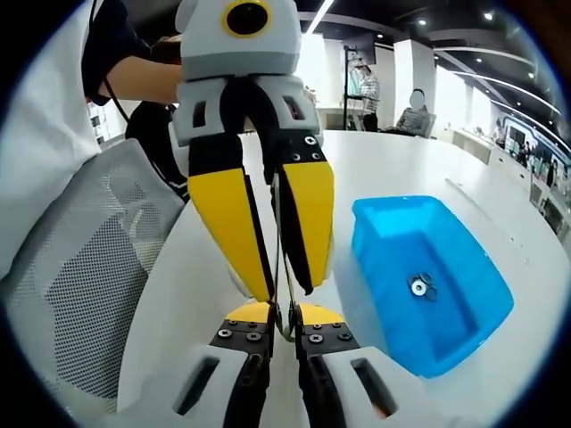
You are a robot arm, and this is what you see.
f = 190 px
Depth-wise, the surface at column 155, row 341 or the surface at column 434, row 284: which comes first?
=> The surface at column 155, row 341 is in front.
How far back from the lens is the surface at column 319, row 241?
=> Close to 2.6 in.
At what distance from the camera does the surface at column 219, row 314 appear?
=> The surface at column 219, row 314 sits about 5.6 in away.
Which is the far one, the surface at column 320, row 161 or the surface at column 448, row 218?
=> The surface at column 448, row 218 sits farther back.
